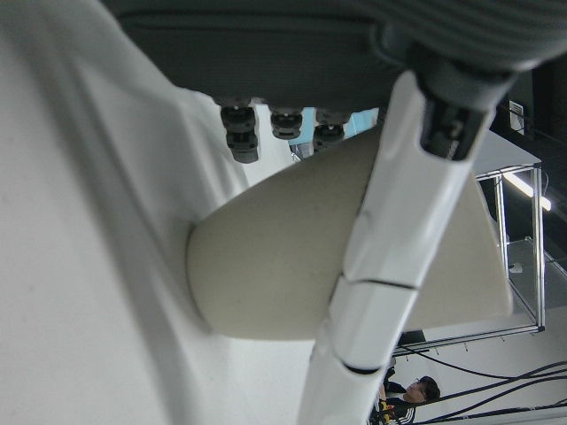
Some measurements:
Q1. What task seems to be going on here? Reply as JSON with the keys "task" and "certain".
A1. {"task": "reaching for or grasping a beige cup-like object", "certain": false}

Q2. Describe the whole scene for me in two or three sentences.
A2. A robot hand with a dark palm and a white jointed finger is close to a smooth beige, tapered object by a white surface. The view is tilted, and in the background there are a metal frame, a bright light, dark cables and a person with dark hair or headwear.

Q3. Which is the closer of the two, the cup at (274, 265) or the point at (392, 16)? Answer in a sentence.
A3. The point at (392, 16) is closer to the camera.

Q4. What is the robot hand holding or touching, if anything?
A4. Possibly a smooth beige, cup-like object

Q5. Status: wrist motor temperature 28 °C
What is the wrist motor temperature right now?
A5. The wrist motor temperature is 28 °C.

